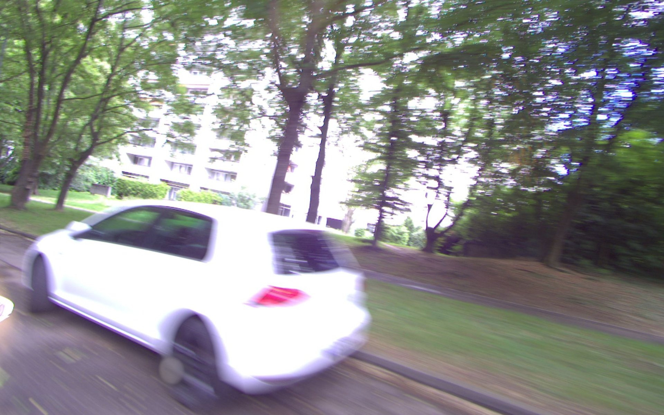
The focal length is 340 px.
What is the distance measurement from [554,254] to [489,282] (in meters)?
4.18

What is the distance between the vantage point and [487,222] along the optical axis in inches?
714

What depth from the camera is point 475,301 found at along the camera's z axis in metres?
8.65

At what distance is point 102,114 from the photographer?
49.2 feet

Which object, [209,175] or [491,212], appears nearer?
[491,212]

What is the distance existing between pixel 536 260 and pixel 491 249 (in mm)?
2201

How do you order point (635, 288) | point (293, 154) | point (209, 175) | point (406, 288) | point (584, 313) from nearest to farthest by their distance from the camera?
point (293, 154) → point (406, 288) → point (584, 313) → point (635, 288) → point (209, 175)

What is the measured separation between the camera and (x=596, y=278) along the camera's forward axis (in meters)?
12.0

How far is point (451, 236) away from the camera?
20.8m

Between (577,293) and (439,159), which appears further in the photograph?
(439,159)

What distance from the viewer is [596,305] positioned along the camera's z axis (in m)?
9.77

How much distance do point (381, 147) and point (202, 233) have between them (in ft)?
43.7

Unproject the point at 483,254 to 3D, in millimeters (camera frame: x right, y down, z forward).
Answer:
(7262, 1747, 16535)

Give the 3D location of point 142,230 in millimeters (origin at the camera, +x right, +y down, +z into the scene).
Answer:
(-1740, 119, 3112)

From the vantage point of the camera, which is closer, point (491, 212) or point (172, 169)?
point (491, 212)

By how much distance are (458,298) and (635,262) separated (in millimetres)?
12799

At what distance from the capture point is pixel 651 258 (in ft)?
40.1

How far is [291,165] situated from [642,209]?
13.8 m

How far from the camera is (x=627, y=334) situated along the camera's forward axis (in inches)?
294

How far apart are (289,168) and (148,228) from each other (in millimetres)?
4491

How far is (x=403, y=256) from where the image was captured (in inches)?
591

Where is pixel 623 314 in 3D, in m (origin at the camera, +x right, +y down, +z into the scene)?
(7.80, 2.52, 9.18)

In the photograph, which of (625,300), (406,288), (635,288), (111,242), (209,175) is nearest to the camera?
(111,242)
